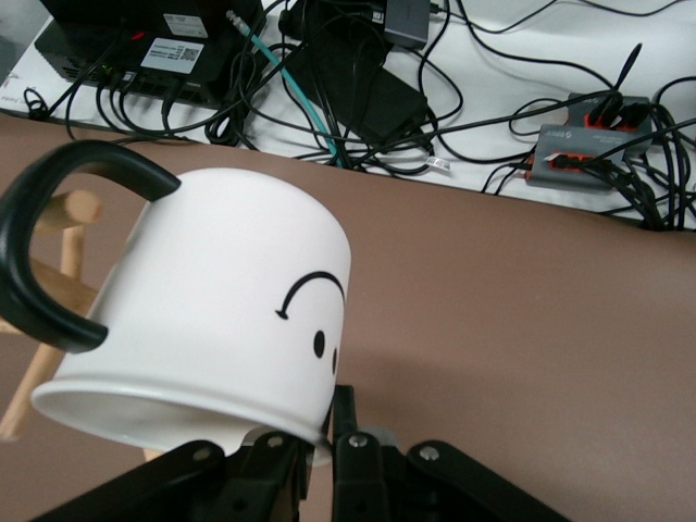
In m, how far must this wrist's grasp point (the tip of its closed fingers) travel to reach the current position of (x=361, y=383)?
0.262

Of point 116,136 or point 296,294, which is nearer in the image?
point 296,294

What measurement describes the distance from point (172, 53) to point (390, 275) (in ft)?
1.324

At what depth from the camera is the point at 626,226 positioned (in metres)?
0.464

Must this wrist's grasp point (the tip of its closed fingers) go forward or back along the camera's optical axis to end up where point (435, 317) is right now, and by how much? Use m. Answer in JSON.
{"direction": "forward", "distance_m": 0.276}

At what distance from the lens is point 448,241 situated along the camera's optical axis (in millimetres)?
469

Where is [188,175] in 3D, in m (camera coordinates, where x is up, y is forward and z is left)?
(0.031, 0.144, 0.056)

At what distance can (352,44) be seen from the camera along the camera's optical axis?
1.805ft

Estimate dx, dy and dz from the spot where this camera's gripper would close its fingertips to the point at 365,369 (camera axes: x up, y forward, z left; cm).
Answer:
(-4.2, 26.1, -2.5)

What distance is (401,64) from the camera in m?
0.579

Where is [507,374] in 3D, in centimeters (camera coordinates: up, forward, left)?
(-10.8, 41.5, -15.4)

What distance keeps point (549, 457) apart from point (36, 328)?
41.9cm

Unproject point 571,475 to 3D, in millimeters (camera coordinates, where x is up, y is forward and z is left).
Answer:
(-191, 380, -200)

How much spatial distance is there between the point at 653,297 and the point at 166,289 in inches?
19.10

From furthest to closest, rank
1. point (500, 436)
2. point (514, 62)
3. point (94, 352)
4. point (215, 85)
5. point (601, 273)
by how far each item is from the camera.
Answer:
1. point (514, 62)
2. point (215, 85)
3. point (601, 273)
4. point (500, 436)
5. point (94, 352)

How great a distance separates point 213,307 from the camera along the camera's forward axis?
11.6cm

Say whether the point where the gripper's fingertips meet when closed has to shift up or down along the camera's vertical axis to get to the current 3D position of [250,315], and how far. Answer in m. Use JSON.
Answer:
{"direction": "up", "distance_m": 0.048}

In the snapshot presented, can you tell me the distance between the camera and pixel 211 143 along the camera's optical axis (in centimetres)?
54.0

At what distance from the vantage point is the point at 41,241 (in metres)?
0.481

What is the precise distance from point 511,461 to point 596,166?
0.992 ft

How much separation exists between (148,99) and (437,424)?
55.5 centimetres

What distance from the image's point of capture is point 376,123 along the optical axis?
0.505m

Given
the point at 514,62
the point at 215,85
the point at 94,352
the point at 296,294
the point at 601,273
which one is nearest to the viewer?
the point at 94,352

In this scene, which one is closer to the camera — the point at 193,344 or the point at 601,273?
the point at 193,344

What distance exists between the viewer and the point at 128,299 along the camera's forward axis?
0.117 m

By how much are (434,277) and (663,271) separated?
0.797 ft

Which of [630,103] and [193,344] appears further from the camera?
[630,103]
